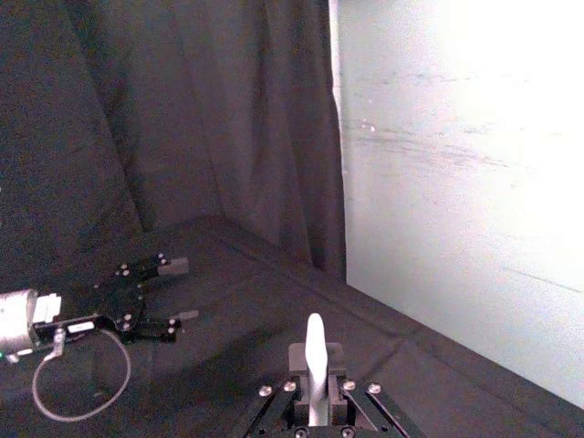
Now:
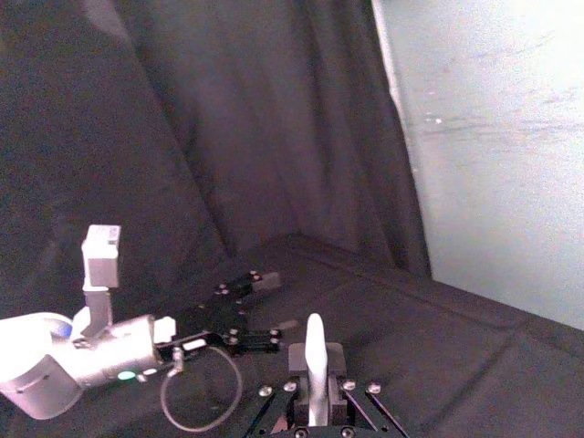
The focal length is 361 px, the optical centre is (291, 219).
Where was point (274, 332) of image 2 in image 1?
[172, 321]
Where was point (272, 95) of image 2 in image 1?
[213, 69]
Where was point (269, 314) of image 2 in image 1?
[172, 301]
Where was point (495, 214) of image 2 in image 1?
[409, 226]
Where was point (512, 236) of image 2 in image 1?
[419, 248]
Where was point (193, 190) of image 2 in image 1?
[112, 155]
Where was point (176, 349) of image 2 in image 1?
[58, 331]
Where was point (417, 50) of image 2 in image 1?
[364, 56]
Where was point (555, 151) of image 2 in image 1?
[466, 177]
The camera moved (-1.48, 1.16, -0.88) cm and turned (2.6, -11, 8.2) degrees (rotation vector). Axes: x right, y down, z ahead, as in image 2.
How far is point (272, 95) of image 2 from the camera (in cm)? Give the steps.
Same point in image 1: (213, 69)
Lens distortion: small
With the camera's turn undone = (213, 69) rotated by (-2.6, 11, -8.2) degrees = (266, 99)
Parallax in x = 266 − 272 = -6 px, too small to triangulate
Depth ≈ 81.0 cm
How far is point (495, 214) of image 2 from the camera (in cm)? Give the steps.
Same point in image 1: (409, 226)
Lens distortion: small
With the camera's turn undone = (409, 226) rotated by (-2.6, 11, -8.2) degrees = (493, 220)
Parallax in y = 220 − 214 = 6 px, too small to triangulate
Depth ≈ 75.1 cm
